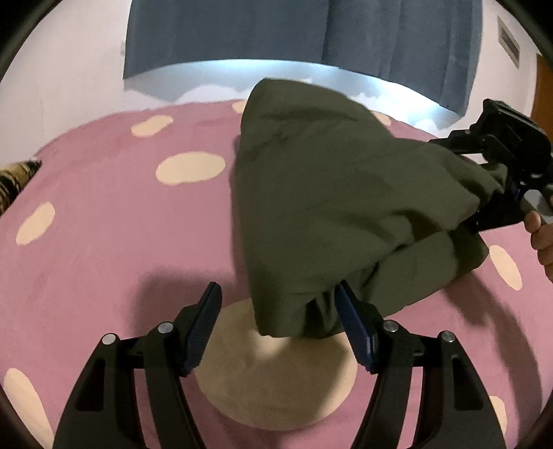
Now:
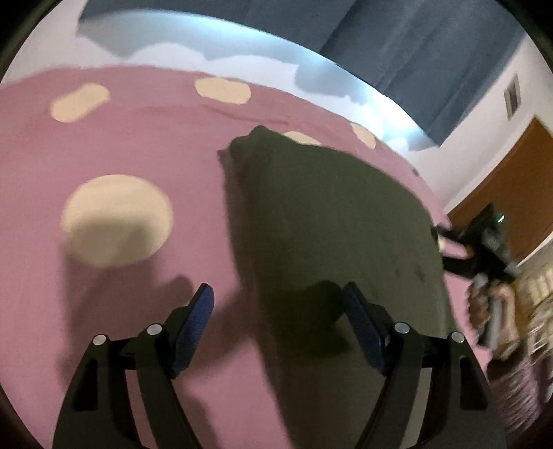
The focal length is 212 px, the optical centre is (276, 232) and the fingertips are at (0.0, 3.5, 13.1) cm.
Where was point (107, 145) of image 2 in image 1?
[180, 141]
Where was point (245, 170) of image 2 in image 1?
[272, 139]
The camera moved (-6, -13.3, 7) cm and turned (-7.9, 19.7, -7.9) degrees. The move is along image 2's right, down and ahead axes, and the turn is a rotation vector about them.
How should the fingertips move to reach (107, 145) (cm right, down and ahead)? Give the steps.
In image 1: (180, 141)
Lens distortion: too large to triangulate
Depth by eye ≈ 14.8 cm
Right of the camera ≈ -16.9 cm
Down from the camera ≈ -8.6 cm
Offset = (right, down, depth) − fingertips = (-16.9, -8.6, 14.8) − (0.0, 3.5, 13.1) = (-16.9, -12.1, 1.7) cm
Would the fingertips close on that exact spot? no
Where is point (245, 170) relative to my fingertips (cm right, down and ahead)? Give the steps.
In image 1: (272, 139)
Lens distortion: too large to triangulate
Depth by eye ≈ 19.6 cm
Right of the camera ≈ -2.9 cm
Down from the camera ≈ -6.0 cm
Offset = (right, down, depth) − fingertips = (-2.9, -6.0, 19.6) − (0.0, 3.5, 13.1) = (-2.9, -9.5, 6.5) cm
Would the fingertips close on that exact spot? no
